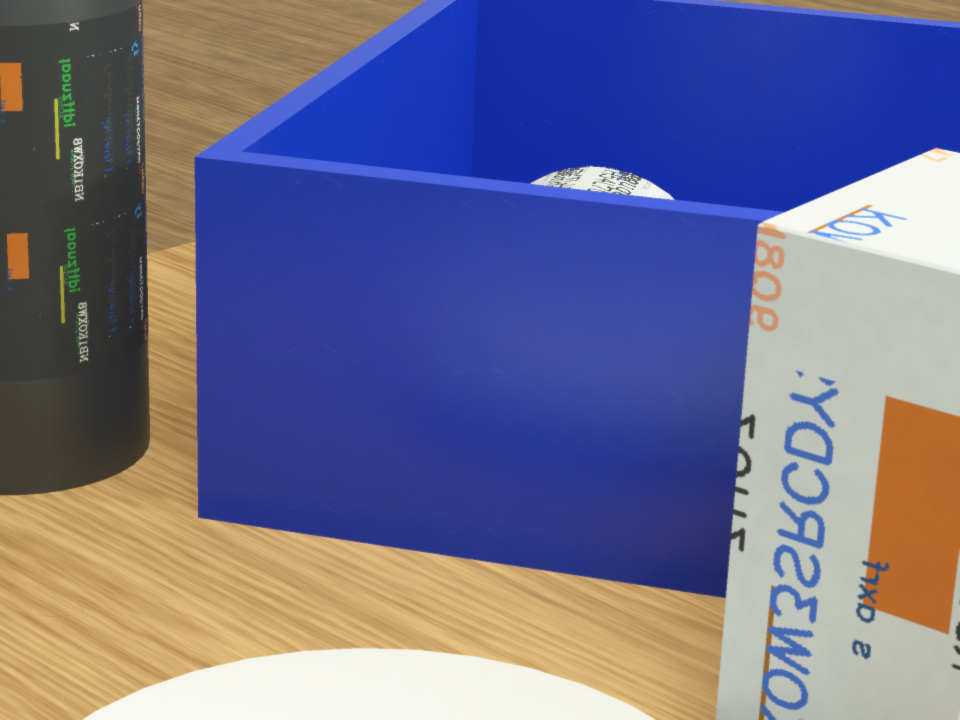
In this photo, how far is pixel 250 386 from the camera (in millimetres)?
689

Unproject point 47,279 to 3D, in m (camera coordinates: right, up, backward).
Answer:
(-0.137, 0.025, -0.698)

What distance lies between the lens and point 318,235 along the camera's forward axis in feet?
2.182

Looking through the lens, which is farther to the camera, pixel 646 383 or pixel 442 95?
pixel 442 95

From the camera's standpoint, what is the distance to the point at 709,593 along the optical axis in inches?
26.44

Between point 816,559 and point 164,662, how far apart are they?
0.194m

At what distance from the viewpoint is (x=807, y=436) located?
52.6 centimetres

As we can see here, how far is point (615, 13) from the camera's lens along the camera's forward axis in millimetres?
915

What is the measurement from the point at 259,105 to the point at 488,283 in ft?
10.126

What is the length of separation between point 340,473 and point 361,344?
1.74 inches

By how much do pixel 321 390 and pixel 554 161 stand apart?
0.949ft

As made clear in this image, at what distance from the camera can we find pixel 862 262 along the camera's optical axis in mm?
505

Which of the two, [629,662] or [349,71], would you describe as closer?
[629,662]

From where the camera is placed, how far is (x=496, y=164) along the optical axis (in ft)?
3.121

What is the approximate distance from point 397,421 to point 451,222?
0.067 meters

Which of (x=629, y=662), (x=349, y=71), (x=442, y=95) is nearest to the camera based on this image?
(x=629, y=662)

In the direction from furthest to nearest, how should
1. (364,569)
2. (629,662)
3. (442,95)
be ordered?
1. (442,95)
2. (364,569)
3. (629,662)

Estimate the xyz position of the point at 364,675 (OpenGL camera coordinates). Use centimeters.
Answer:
(-3.1, -8.4, -59.1)

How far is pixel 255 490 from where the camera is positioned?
2.300 feet

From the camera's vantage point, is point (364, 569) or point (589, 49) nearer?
point (364, 569)

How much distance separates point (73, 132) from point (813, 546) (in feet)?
0.924

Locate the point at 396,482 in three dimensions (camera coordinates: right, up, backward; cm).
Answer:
(-2.6, -3.8, -68.7)

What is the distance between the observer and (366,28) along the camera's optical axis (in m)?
4.269
